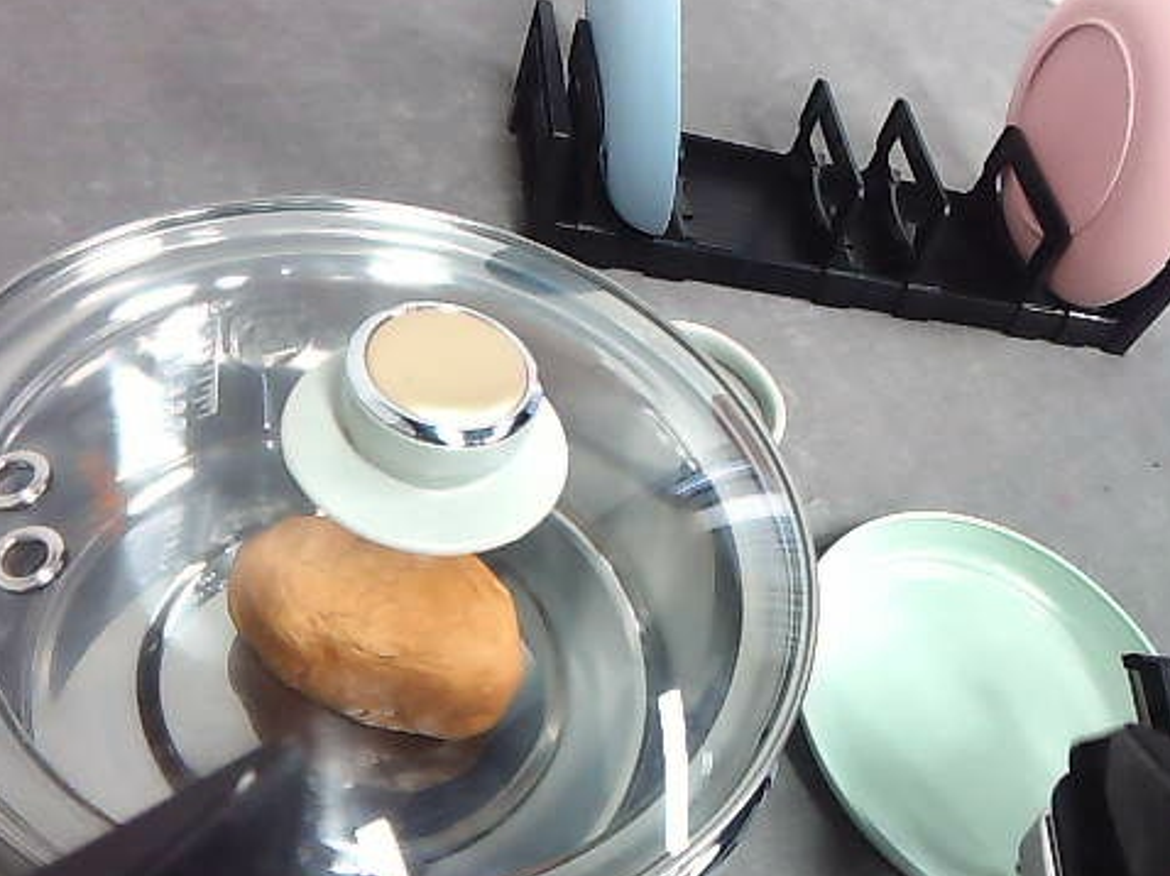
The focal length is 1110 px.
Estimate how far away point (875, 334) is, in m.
0.67
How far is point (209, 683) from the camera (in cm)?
36.6
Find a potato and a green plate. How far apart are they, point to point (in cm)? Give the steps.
Potato: pixel (395, 639), depth ≈ 32.6 cm
Green plate: pixel (972, 652), depth ≈ 53.9 cm
Difference across the image ≈ 22.0 cm
Depth difference = 53.9 − 32.6 = 21.3 cm
Distance = √(difference across the image² + depth difference²) = √(22.0² + 21.3²) = 30.6 cm
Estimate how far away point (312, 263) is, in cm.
36.4
